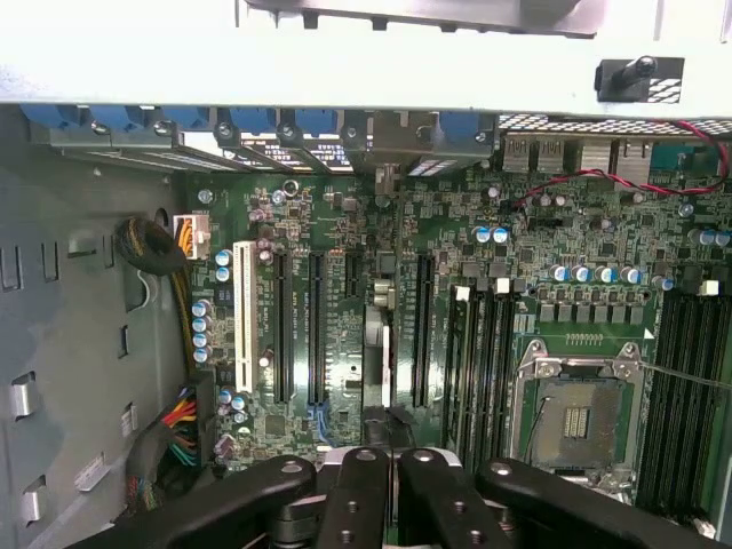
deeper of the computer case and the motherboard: The motherboard.
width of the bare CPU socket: 7.8cm.
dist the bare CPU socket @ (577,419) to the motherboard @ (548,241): 10.9cm.
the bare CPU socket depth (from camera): 27.0cm.
